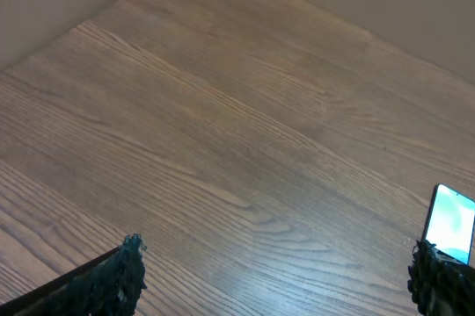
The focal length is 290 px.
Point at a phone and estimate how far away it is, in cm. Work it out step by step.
Position in the image: (451, 216)
Edges: (428, 218), (473, 229)
Size in pixels = sqrt((473 - 428)^2 + (229 - 218)^2) = 46 px
Physical size ≈ 8.0 cm
Distance from the camera = focal length * physical size / size in pixels = 290 * 8.0 / 46 = 50.4 cm
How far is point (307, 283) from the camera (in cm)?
39.3
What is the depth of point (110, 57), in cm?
51.6
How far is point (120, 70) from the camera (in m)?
0.51
